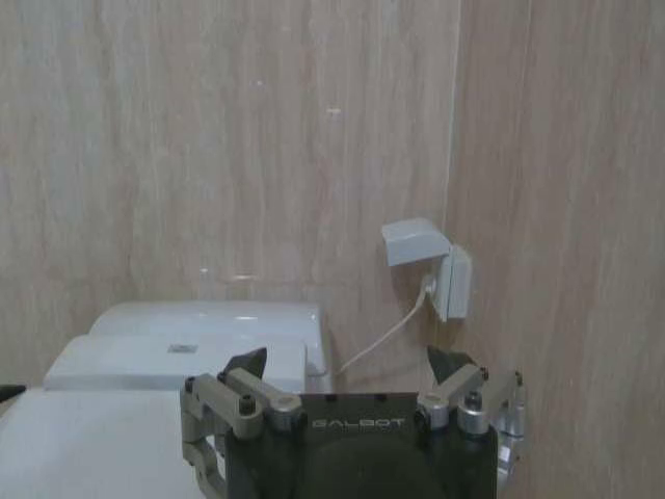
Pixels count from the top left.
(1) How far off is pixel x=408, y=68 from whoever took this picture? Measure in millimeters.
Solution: Approximately 688 mm
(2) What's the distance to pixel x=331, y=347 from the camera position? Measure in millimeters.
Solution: Approximately 794 mm
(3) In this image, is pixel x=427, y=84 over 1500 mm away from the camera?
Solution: No
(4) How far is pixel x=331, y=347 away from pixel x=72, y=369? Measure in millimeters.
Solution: Approximately 485 mm
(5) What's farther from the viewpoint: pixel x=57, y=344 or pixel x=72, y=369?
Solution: Pixel x=57, y=344
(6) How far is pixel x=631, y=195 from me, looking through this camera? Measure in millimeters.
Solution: Approximately 309 mm
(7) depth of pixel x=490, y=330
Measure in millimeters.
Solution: Approximately 541 mm
